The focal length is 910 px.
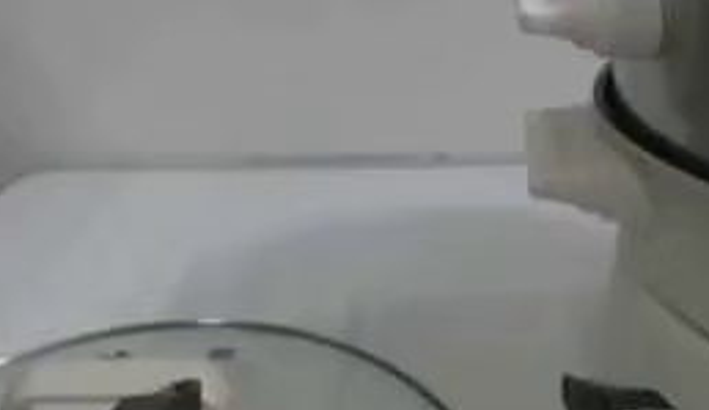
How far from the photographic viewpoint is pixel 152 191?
672mm

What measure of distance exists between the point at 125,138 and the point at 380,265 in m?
0.27

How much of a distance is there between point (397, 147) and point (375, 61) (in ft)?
0.23

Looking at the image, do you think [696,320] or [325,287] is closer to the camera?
[696,320]

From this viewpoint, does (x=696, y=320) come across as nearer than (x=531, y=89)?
Yes

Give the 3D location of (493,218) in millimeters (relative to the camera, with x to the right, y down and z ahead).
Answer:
(92, 9, 607)

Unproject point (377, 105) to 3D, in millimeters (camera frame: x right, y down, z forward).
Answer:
(17, -76, 689)

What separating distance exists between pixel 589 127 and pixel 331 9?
1.149 feet

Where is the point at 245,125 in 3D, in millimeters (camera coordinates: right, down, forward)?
(-85, -62, 702)

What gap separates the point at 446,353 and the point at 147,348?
155 millimetres

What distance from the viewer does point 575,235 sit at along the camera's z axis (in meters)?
0.58

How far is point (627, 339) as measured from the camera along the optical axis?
349mm

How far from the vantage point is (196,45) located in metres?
0.68

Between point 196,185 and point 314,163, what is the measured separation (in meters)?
0.10

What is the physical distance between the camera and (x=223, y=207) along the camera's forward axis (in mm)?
636

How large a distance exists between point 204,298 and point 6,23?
0.31m

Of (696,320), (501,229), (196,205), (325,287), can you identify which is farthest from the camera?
(196,205)

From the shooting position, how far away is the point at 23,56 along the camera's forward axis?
688 millimetres

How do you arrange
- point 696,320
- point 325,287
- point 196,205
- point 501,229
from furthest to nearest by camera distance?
point 196,205, point 501,229, point 325,287, point 696,320

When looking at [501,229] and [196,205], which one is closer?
[501,229]

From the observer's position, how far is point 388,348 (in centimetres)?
46.9

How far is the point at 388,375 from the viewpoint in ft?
1.43

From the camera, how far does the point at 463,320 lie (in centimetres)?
49.0
